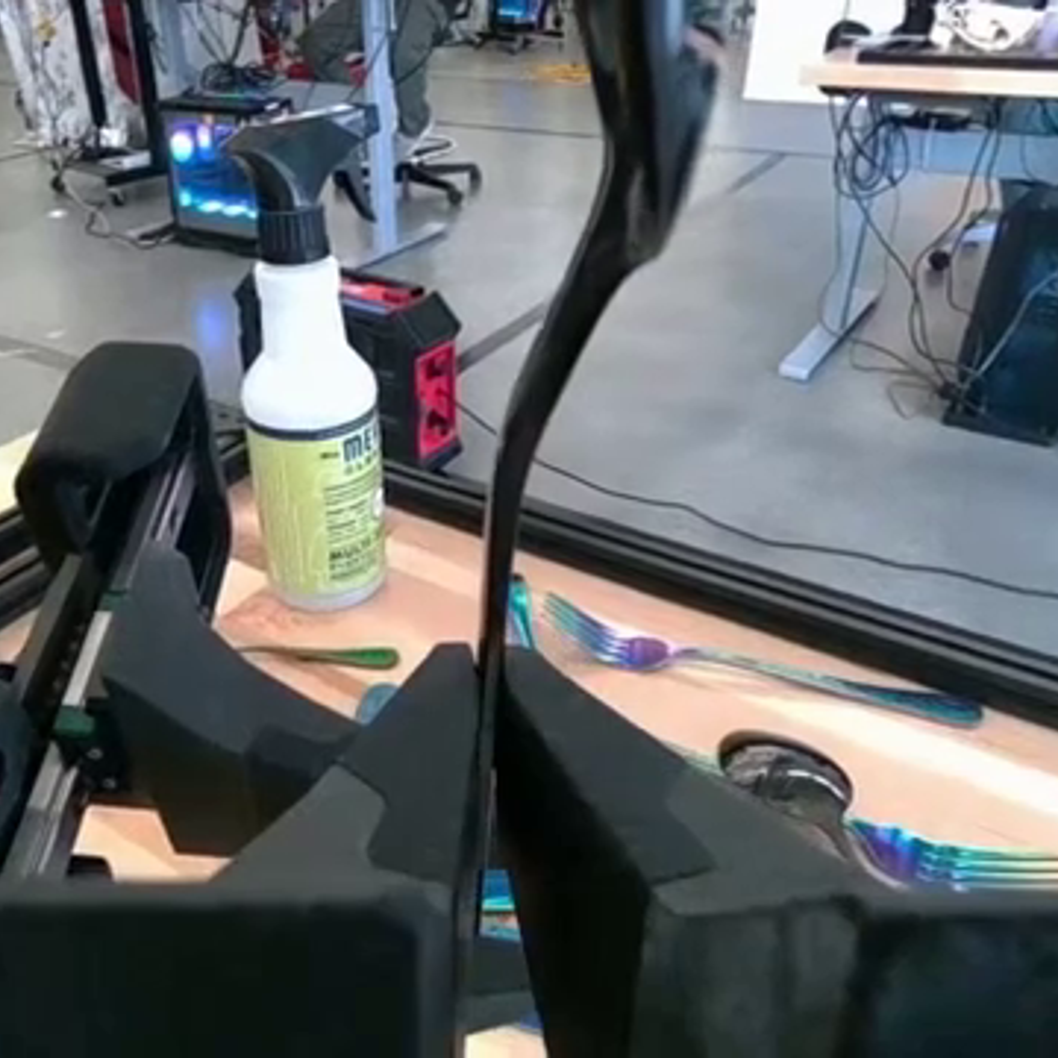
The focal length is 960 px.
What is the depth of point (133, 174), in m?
3.93
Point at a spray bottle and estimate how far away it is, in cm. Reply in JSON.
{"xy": [307, 395], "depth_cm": 46.1}
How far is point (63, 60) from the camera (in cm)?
397.1
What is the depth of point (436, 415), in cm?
198.7
